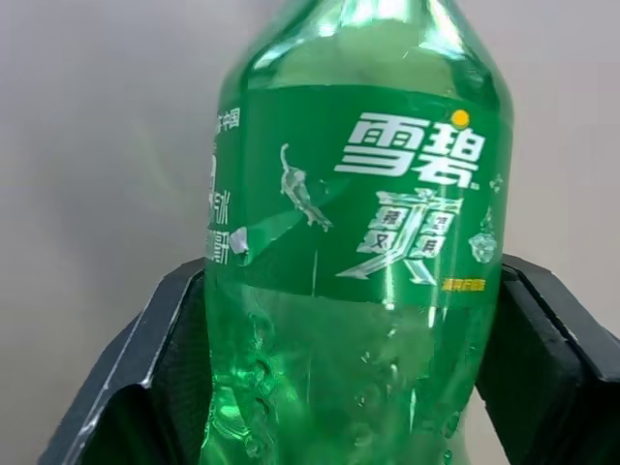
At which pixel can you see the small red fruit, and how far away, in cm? No small red fruit in view.
Need depth of point x=286, y=445 from the camera. 6.8 centimetres.
